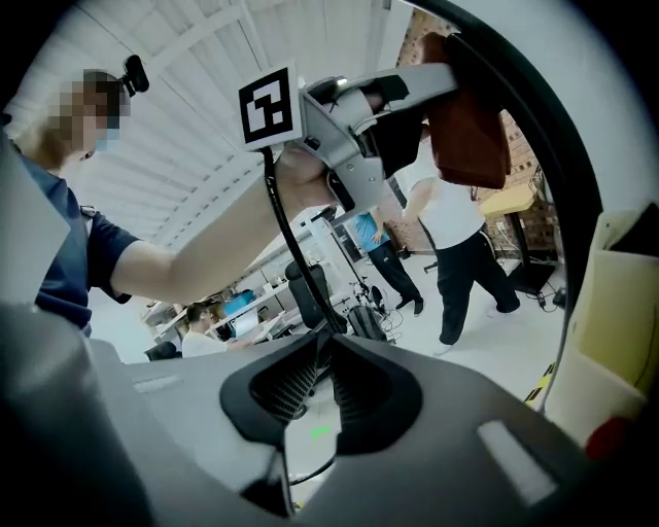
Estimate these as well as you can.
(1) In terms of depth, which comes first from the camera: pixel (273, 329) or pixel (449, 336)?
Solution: pixel (449, 336)
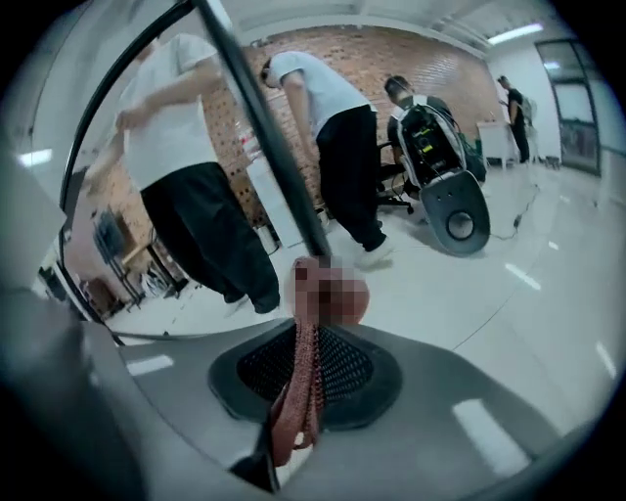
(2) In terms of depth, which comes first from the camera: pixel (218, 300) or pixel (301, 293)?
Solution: pixel (301, 293)
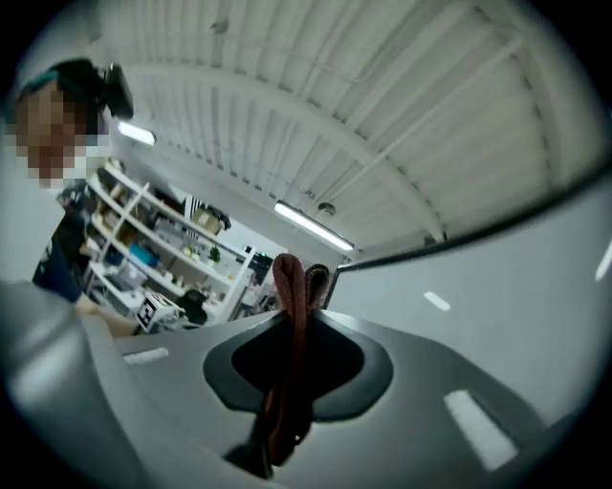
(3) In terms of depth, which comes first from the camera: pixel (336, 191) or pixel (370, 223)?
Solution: pixel (336, 191)
